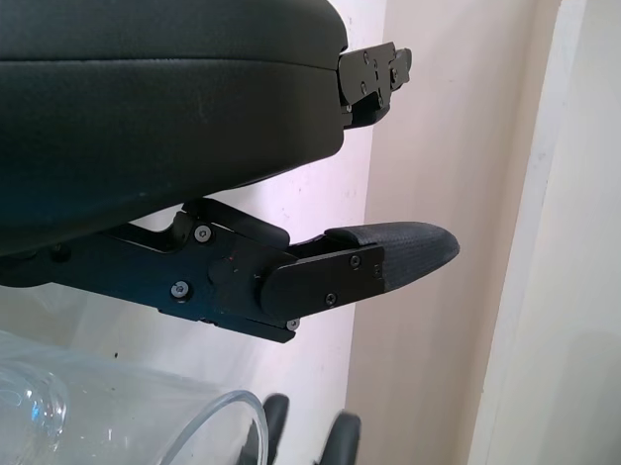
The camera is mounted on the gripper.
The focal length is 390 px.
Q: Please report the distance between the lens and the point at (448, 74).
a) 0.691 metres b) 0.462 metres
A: b
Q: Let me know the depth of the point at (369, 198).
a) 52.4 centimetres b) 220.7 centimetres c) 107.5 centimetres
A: a
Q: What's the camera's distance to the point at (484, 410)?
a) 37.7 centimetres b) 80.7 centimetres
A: a
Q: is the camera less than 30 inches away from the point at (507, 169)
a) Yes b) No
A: a
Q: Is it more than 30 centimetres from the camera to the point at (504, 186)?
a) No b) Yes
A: b
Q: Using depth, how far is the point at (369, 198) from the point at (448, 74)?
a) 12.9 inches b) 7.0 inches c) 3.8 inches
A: b
